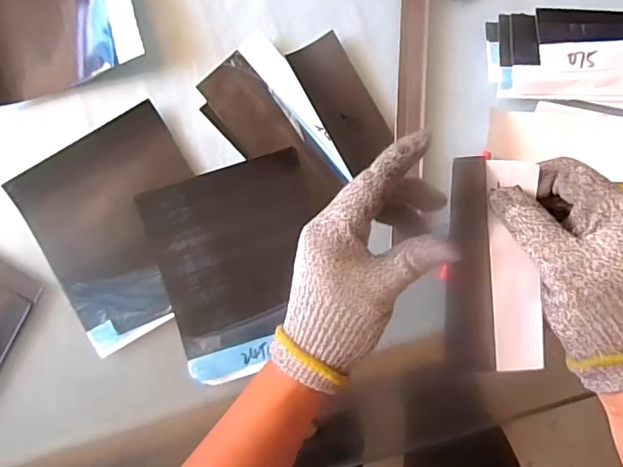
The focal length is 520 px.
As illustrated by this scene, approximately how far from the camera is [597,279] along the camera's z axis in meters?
0.261

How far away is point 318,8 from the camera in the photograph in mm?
495

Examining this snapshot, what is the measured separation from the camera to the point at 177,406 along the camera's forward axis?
0.500 m

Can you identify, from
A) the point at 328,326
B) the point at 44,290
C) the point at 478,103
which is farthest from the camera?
the point at 44,290

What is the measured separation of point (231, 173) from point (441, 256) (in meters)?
0.259

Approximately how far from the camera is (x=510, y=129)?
0.462 meters

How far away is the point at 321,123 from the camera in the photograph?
0.479m

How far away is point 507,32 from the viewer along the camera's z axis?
46.3cm

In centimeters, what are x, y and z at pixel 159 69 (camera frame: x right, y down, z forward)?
(-14.6, -15.8, 50.2)

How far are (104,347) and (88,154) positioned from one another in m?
0.185

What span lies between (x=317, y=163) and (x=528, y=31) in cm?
22.7

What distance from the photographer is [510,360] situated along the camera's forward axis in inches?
12.75

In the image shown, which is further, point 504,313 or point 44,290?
point 44,290

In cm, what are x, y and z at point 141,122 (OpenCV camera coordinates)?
(-16.2, -10.7, 50.2)

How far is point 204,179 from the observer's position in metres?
0.495

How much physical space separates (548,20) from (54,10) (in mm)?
464

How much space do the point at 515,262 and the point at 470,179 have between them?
0.059m

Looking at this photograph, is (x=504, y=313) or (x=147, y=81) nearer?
(x=504, y=313)

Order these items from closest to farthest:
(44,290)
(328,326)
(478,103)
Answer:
(328,326) < (478,103) < (44,290)

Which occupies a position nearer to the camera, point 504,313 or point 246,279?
point 504,313

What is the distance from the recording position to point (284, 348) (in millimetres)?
313

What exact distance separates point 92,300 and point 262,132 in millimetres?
230

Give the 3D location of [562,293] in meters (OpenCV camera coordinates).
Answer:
(0.134, 0.032, 0.271)
